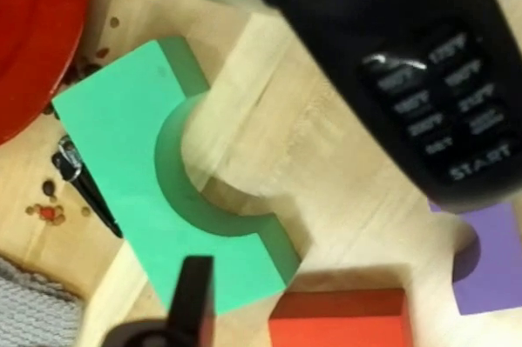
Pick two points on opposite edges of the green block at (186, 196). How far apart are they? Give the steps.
Actual span ≈ 15.1 cm
Opposite edges: (114, 62), (244, 304)
Apparent span = sqrt((244 - 114)^2 + (304 - 62)^2) = 275 px
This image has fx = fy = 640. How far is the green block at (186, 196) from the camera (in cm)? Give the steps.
Distance = focal length * actual span / apparent span = 640 * 15.1 / 275 = 35.1 cm
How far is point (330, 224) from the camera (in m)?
0.38
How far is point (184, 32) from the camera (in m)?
0.37
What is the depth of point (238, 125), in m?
0.38
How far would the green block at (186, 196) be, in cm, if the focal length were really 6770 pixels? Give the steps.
Distance = focal length * actual span / apparent span = 6770 * 15.1 / 275 = 371.7 cm
